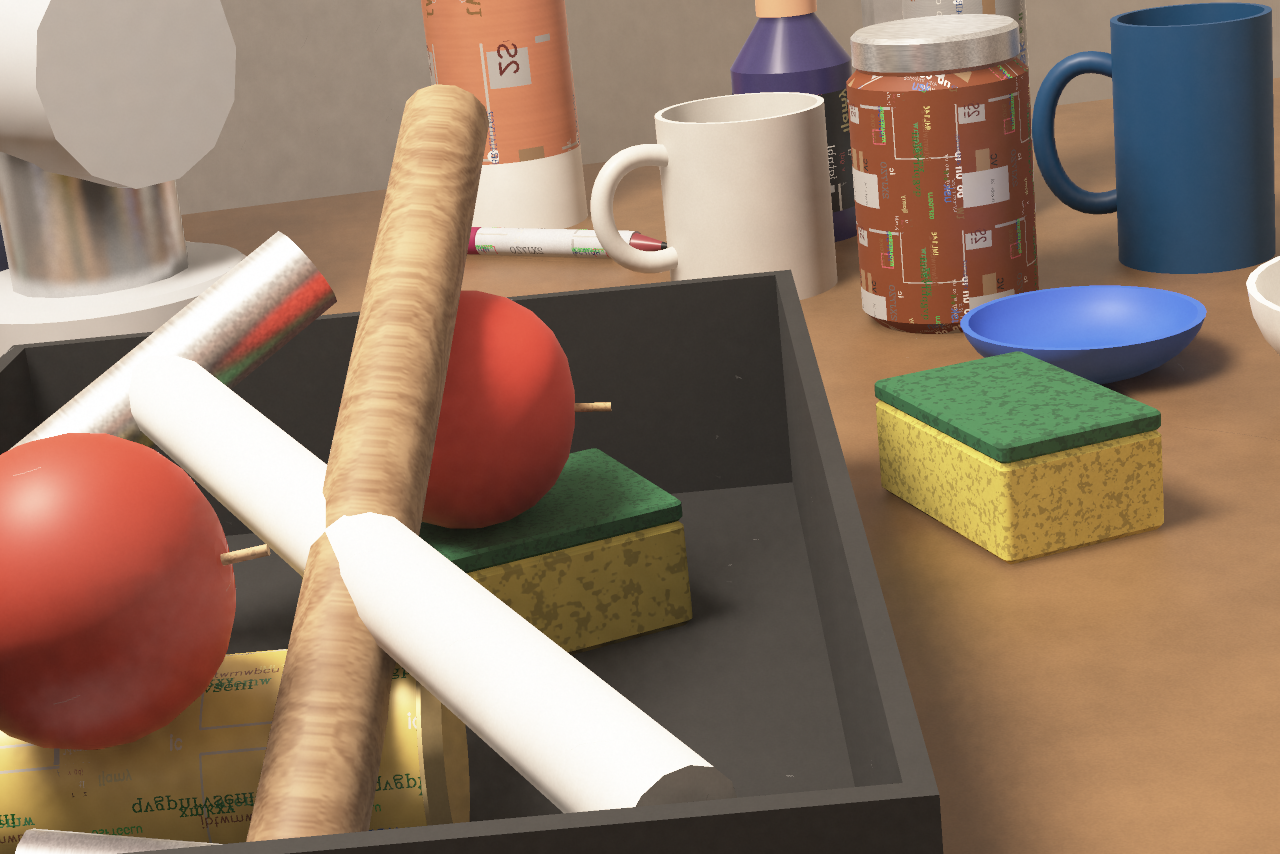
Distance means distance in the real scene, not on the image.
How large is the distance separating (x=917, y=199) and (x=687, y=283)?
0.199 m

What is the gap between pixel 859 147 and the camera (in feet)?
2.986

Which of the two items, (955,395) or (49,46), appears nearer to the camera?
(955,395)

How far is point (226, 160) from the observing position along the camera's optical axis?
14.065ft

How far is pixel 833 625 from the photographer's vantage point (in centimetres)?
56.0

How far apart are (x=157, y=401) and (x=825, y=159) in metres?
0.461

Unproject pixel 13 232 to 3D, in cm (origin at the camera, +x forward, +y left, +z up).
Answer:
(99.0, 28.0, 8.7)

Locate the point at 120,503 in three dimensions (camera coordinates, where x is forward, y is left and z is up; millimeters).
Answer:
(450, 105, -16)

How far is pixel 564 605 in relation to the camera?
2.027 ft

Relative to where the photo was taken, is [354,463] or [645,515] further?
[645,515]

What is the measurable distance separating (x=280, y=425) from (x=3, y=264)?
456mm

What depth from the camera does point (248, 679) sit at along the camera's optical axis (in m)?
0.497

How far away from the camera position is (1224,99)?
945 millimetres

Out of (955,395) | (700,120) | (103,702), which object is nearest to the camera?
(103,702)

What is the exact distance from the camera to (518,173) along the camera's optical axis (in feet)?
3.843

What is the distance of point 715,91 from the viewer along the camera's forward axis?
4166mm

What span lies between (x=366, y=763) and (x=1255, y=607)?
0.272m
